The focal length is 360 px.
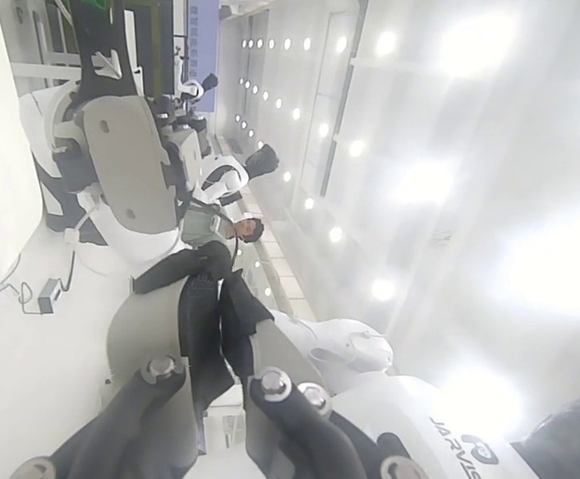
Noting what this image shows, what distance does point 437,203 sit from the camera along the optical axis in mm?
5441

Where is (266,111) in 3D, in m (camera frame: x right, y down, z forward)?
(-0.600, -2.546, 8.028)

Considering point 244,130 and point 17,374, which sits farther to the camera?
point 244,130

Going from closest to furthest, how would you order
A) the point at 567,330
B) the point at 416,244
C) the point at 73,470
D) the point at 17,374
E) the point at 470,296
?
the point at 73,470, the point at 17,374, the point at 567,330, the point at 470,296, the point at 416,244

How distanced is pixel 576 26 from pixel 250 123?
509.3 centimetres

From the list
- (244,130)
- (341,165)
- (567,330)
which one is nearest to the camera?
(567,330)

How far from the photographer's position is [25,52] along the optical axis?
2.103 m

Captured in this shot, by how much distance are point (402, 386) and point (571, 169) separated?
15.338 feet

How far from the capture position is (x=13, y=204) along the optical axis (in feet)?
1.739

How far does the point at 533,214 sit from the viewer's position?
4525 millimetres

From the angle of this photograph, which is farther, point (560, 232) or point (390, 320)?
point (390, 320)

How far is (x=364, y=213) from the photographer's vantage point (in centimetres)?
649.0

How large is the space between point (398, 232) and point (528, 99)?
2.081 meters

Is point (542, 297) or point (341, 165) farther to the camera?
point (341, 165)

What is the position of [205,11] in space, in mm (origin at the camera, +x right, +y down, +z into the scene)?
(-1473, -3629, 6412)

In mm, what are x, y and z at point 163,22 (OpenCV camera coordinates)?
(-1039, -1680, 3037)

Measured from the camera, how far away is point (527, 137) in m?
4.620

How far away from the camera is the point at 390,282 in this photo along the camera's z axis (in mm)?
6068

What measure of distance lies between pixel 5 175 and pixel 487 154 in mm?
5233

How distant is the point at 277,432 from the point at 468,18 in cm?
607.8

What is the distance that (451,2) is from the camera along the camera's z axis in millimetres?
5393

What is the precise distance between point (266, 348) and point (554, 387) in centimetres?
521.0

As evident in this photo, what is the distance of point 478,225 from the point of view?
5000 millimetres
